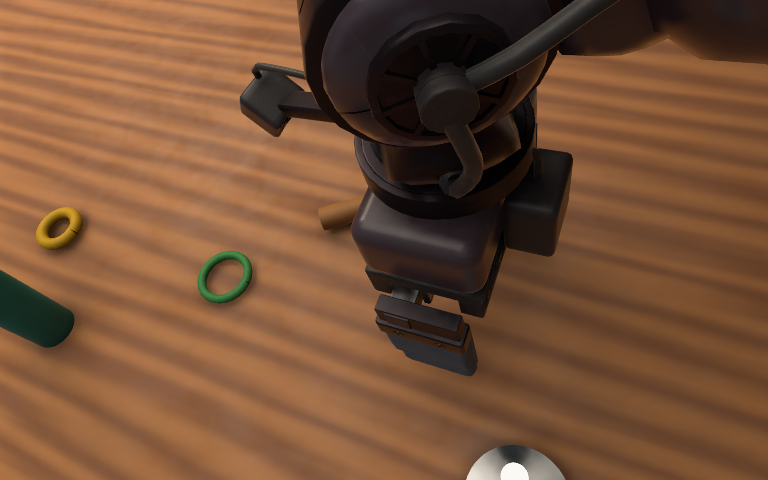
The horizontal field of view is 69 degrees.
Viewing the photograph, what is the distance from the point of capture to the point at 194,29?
54.4cm

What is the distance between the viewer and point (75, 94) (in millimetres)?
532

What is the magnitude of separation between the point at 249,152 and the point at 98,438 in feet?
0.745

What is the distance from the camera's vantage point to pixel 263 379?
34.3 centimetres

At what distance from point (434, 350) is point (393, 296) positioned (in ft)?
0.119

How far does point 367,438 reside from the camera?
0.312 metres

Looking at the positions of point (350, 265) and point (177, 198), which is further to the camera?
point (177, 198)

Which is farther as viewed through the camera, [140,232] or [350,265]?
[140,232]

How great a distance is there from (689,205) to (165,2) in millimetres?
528

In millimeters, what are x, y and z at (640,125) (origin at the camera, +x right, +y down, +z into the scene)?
(174, -78, 379)

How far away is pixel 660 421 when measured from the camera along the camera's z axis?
0.935ft

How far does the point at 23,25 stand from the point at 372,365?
1.887 feet

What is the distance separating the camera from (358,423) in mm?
317

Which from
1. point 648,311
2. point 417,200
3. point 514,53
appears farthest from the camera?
point 648,311

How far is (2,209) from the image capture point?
1.547 feet

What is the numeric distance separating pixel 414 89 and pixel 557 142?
0.268 metres

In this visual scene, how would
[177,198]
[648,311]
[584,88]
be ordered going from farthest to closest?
[177,198] → [584,88] → [648,311]

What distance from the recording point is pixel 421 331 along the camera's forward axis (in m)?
0.245

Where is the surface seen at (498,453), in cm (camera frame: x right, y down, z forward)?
(5.9, 10.9, 28.6)

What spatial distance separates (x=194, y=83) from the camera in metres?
0.502

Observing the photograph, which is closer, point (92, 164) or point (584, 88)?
point (584, 88)

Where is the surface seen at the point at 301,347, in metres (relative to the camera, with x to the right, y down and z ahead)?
(-0.052, 0.067, 0.348)

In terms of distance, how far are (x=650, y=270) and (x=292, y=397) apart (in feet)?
0.735
